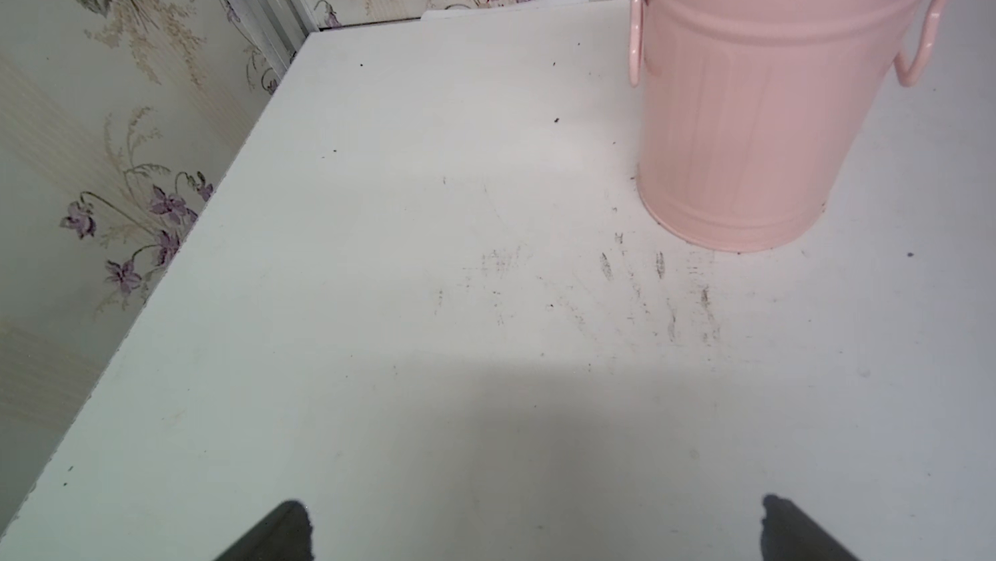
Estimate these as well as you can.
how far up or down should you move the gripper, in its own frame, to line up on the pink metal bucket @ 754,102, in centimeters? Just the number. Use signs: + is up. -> 7
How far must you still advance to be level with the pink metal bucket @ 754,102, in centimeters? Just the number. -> 10
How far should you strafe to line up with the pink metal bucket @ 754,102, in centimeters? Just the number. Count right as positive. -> 7
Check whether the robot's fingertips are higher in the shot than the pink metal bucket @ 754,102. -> no
